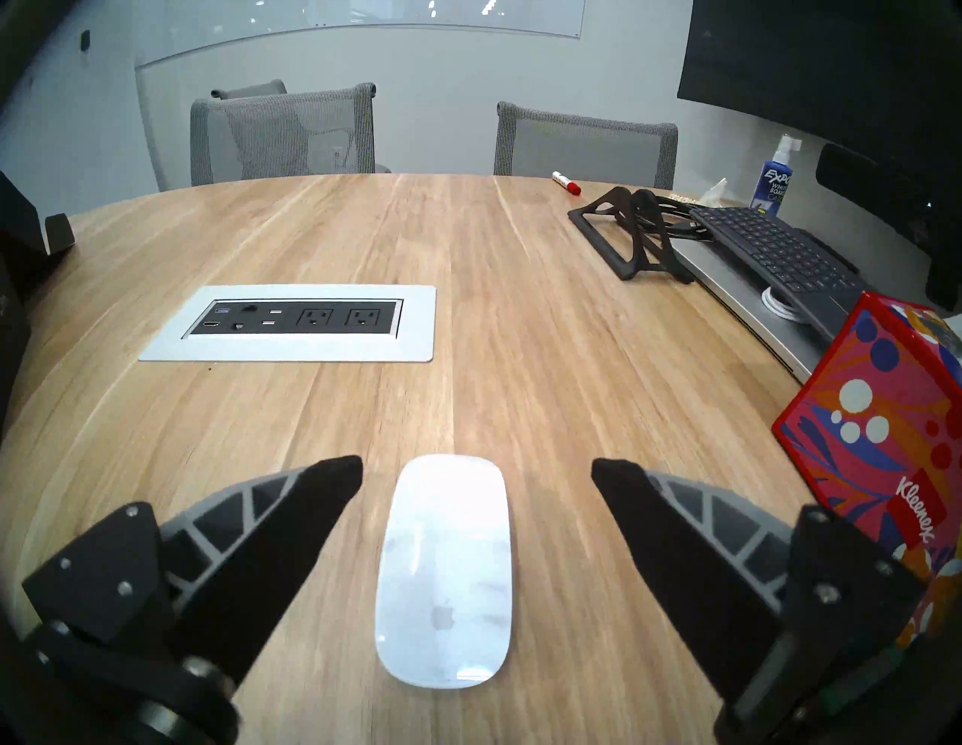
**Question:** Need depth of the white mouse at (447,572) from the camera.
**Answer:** 14.9 cm

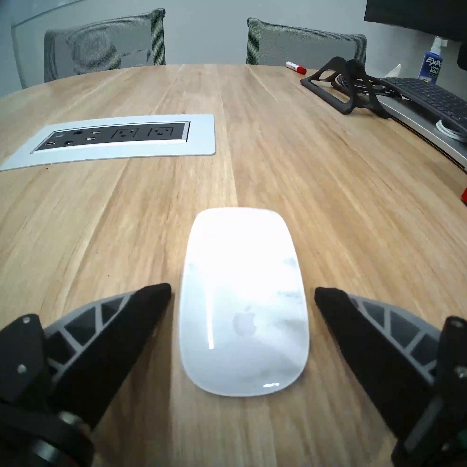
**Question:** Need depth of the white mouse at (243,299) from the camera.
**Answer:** 10.1 cm

